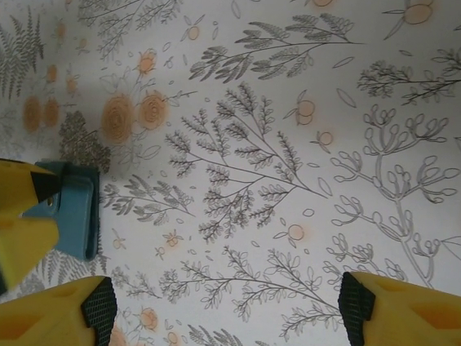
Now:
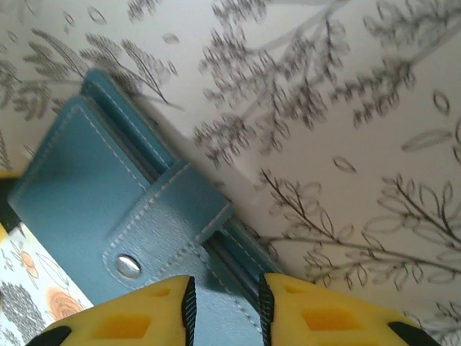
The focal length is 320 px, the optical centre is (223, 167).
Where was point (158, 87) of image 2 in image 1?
[185, 206]
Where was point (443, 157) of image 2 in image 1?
[286, 241]
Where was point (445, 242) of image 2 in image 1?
[291, 278]
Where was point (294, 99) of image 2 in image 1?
[237, 216]
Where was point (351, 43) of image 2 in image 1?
[254, 198]
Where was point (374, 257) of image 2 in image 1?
[268, 286]
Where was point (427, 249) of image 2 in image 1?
[286, 281]
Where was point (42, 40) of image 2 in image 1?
[136, 179]
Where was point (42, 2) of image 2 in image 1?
[139, 164]
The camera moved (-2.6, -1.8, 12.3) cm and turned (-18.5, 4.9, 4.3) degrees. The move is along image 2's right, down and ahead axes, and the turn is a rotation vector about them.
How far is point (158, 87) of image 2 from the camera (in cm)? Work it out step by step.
Match in image 1: (185, 206)
Lens distortion: small
Without the rotation = (185, 206) rotated by (18.5, -4.9, -4.3) degrees = (155, 105)
Shift in y = 105 − 87 = 18 px
Pixels from centre = 105 − 167 = -62 px
Depth = (focal length × move down − pixels from centre × move ahead) ÷ shift = (320 × (-1.8) − (-62) × 12.3) ÷ 18 = (-576 − (-762.6)) ÷ 18 = 186.6 ÷ 18 = 10.4 cm
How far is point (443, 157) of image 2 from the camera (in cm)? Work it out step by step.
Match in image 1: (286, 241)
Lens distortion: small
Without the rotation = (286, 241) rotated by (18.5, -4.9, -4.3) degrees = (258, 132)
Shift in x = 258 − 443 = -185 px
Pixels from centre = 258 − 223 = 35 px
Depth = (focal length × move right − pixels from centre × move ahead) ÷ shift = (320 × (-2.6) − 35 × 12.3) ÷ (-185) = (-832 − 430.5) ÷ (-185) = -1262.5 ÷ (-185) = 6.8 cm
